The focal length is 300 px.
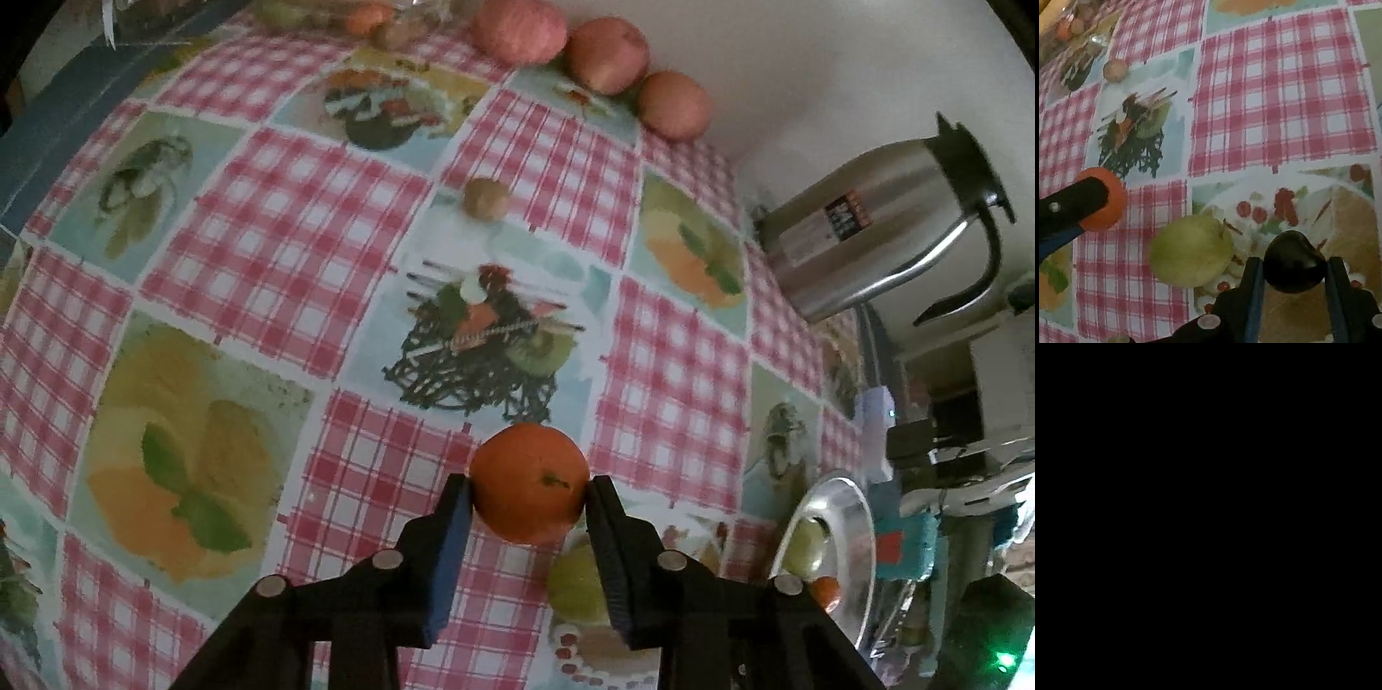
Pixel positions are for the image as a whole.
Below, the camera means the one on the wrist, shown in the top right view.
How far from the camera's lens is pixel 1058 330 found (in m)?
0.238

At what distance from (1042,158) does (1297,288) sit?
0.332 m

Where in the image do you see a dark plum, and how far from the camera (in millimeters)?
[1293, 263], 111 millimeters

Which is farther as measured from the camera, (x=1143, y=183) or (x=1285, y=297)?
(x=1143, y=183)

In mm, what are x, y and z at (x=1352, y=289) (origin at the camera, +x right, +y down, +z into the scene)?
(47, 40, 86)

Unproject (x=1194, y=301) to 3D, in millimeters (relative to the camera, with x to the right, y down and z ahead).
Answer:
(-14, 82, 178)

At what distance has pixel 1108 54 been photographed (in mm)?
314

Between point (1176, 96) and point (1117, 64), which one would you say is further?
point (1117, 64)

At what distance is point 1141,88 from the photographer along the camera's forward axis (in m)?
0.263

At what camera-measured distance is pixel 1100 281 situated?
0.223 meters

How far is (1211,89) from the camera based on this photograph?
0.220 meters

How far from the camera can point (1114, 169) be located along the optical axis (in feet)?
0.814

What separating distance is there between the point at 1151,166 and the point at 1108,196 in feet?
0.208

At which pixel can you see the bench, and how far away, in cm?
(1278, 89), 19.2 cm

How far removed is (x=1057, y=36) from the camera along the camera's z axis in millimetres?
395

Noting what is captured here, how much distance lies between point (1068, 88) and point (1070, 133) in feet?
0.254

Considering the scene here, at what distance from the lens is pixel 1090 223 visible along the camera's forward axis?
16.8cm

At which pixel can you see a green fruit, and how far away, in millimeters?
[1191,250], 149 millimeters

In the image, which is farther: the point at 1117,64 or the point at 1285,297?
the point at 1117,64

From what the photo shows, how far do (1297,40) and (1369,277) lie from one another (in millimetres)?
170
